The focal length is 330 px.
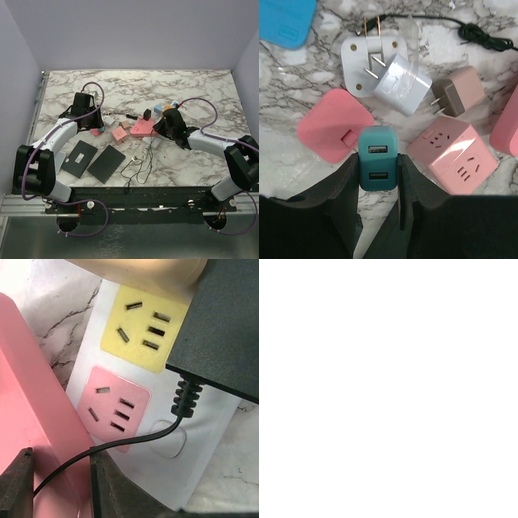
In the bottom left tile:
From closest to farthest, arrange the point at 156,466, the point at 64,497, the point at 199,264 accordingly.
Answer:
the point at 199,264, the point at 64,497, the point at 156,466

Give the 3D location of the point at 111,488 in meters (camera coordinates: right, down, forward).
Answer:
(-0.005, 0.030, 0.095)

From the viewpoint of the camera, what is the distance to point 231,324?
96 millimetres

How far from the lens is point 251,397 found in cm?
9.5

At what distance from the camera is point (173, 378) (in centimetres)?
14.4

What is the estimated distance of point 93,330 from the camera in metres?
0.158

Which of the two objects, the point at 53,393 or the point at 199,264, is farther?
the point at 53,393

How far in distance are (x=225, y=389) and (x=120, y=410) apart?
0.214ft

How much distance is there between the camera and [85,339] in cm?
16.0

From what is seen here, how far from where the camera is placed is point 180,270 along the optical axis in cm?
8.7

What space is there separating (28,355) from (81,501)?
0.073 metres

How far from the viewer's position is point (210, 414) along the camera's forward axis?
16.9 centimetres

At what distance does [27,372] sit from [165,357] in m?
0.062

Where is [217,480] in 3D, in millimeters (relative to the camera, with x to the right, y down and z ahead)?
(45, 47, 171)

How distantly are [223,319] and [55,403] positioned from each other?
0.086 metres

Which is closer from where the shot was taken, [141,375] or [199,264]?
[199,264]

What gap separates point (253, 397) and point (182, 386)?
0.026m

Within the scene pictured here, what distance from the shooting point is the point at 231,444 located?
16.7cm

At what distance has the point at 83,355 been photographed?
161 mm

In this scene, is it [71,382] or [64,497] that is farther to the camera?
[71,382]

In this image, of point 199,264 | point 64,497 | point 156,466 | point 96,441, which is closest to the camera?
point 199,264

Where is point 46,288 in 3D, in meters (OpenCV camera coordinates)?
(-0.051, -0.061, 0.199)

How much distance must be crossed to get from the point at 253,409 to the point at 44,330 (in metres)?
0.127
